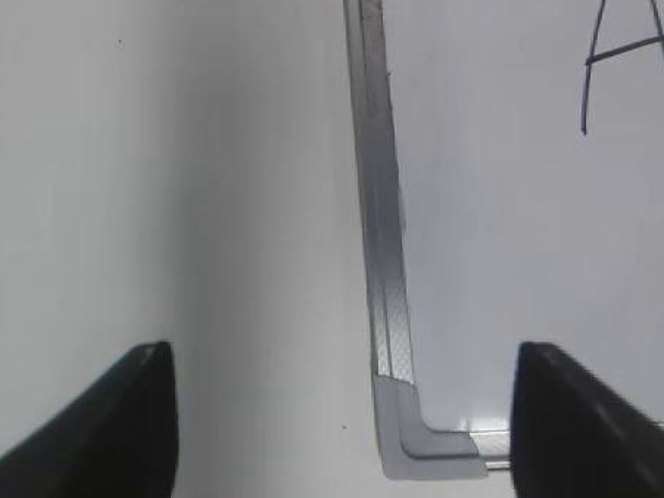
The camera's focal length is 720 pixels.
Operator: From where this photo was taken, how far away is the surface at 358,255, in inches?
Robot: 13.8in
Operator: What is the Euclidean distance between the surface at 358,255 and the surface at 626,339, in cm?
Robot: 12.7cm
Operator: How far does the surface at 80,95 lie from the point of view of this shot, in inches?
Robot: 14.3in
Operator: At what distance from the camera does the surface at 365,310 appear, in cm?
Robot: 34.9cm
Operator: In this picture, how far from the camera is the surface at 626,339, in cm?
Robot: 33.8cm
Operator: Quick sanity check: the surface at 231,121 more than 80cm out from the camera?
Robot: no
